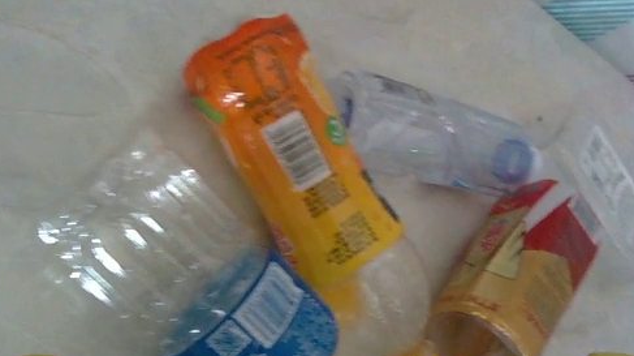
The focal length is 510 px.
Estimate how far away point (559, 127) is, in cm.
40.2
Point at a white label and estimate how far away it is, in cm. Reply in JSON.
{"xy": [290, 140], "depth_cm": 23.2}
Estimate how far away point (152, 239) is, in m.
0.182
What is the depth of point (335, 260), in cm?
23.5
